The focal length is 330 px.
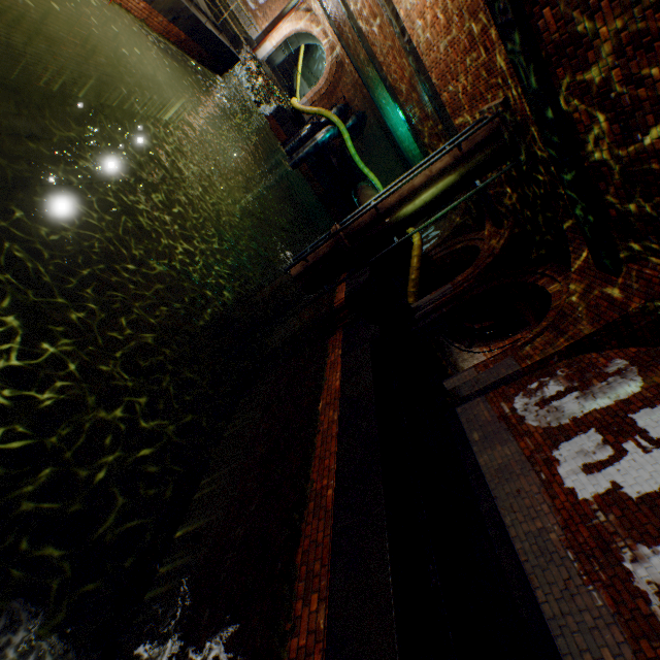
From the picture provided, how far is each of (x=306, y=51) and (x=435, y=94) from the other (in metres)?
26.8

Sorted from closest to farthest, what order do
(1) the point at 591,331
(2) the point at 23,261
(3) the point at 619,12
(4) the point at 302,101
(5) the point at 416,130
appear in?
(3) the point at 619,12 → (1) the point at 591,331 → (2) the point at 23,261 → (5) the point at 416,130 → (4) the point at 302,101

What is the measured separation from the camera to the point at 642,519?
13.0 ft

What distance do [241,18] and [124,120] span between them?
43.7 ft

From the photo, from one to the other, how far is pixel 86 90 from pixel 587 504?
16094mm

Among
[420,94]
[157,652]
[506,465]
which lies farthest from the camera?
[420,94]

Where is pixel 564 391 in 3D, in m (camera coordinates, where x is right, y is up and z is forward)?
(4.20, -1.10, 5.91)

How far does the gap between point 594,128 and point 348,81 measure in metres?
21.1

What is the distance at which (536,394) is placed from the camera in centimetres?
622

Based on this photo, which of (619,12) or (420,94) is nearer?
(619,12)

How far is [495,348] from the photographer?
17.5m

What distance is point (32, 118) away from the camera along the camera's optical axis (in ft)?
29.3

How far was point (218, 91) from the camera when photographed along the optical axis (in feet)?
64.7

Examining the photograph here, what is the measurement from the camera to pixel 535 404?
606 cm

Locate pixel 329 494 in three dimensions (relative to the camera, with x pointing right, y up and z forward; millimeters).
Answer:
(-7, -2130, 4273)

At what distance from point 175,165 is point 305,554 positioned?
673 inches

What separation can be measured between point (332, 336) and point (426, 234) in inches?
480

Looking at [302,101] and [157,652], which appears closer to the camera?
[157,652]

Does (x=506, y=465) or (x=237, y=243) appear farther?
(x=237, y=243)

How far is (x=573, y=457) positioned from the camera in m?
4.98

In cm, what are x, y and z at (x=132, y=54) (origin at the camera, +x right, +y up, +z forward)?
(-626, 874, 1046)

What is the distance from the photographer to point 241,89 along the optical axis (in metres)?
19.8

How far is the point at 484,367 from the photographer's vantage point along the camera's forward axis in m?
7.48
